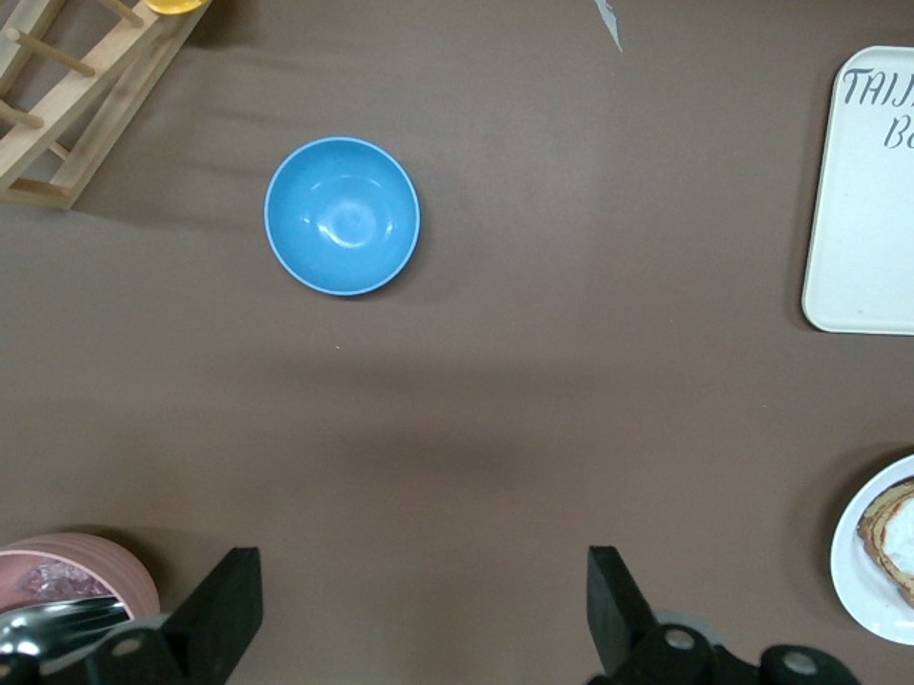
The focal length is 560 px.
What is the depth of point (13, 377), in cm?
55.1
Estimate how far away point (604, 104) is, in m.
0.517
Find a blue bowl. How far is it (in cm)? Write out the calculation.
Position in the image: (340, 213)
Endpoints: (342, 137), (342, 294)
Span in pixels = 294 - 137 = 157 px
Real span ~ 13.6 cm
Depth = focal length * real span / span in pixels = 560 * 13.6 / 157 = 48.5 cm
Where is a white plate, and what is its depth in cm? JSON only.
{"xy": [867, 592], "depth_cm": 58.8}
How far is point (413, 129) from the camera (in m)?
0.517
